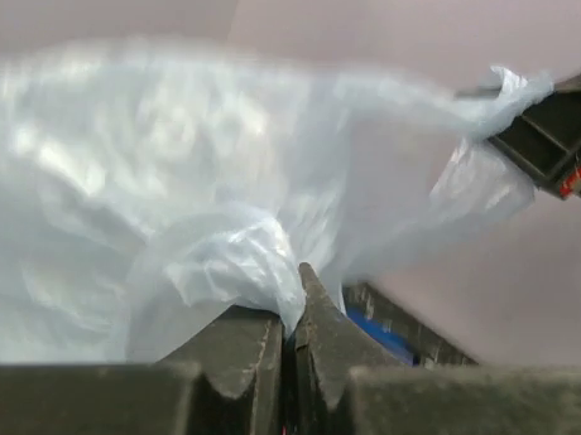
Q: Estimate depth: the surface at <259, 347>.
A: 8.6cm
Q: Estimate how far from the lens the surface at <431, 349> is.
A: 78.3cm
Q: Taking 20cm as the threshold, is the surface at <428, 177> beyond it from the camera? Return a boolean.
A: true
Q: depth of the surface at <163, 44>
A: 83.9cm
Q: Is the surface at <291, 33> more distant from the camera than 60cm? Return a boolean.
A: true
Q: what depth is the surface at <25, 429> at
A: 3.2cm
